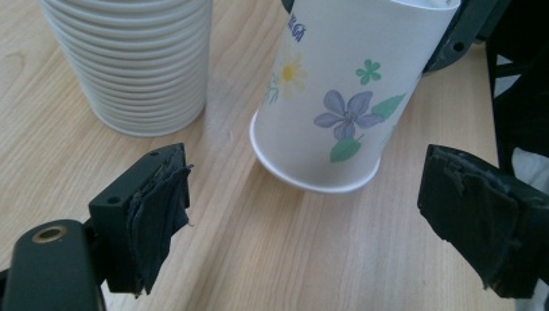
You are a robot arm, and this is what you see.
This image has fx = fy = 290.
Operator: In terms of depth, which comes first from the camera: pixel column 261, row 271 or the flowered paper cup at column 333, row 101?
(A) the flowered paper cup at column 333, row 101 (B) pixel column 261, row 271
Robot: (A) the flowered paper cup at column 333, row 101
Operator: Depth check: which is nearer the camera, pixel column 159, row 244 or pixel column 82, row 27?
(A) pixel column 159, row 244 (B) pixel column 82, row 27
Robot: (A) pixel column 159, row 244
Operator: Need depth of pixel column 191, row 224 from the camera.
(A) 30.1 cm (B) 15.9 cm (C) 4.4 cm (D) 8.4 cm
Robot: (B) 15.9 cm
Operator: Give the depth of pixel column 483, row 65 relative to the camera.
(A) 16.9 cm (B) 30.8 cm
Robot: (B) 30.8 cm
